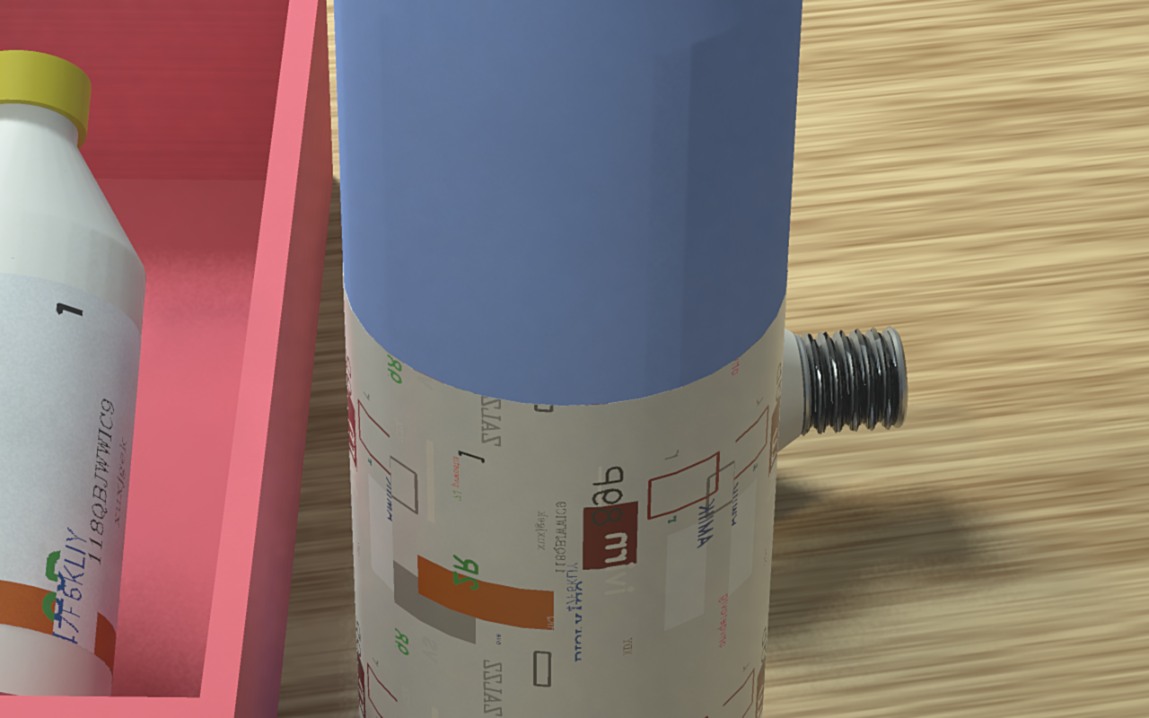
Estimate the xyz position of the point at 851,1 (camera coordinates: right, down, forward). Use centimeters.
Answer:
(8.3, -10.7, 108.5)

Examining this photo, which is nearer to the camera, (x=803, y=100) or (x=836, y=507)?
(x=836, y=507)

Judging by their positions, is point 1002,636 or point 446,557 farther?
point 1002,636

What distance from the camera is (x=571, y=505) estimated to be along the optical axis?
0.70m

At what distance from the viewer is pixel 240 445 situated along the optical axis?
79.7 cm

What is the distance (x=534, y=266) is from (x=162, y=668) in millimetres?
223

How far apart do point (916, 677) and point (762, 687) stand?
3.44 inches

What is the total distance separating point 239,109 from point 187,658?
19.7 centimetres

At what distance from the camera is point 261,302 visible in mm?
839

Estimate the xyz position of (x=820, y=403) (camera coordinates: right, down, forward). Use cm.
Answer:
(6.0, 1.1, 88.1)

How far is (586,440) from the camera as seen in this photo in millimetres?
687

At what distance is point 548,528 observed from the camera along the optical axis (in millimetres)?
700

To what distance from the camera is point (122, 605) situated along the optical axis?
2.831 feet

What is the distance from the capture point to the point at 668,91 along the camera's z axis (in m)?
0.64

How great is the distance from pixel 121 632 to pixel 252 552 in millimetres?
98

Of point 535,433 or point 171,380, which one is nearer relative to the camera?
point 535,433

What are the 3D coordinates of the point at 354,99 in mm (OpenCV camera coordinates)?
(-41, -48, 668)

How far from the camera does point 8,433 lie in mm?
784

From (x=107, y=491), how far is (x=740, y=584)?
15.2 cm

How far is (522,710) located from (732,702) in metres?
0.05

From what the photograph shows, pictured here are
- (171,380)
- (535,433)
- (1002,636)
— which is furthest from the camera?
(171,380)

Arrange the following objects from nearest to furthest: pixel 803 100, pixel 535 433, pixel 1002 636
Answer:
pixel 535 433
pixel 1002 636
pixel 803 100

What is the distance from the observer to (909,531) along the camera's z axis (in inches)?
35.11
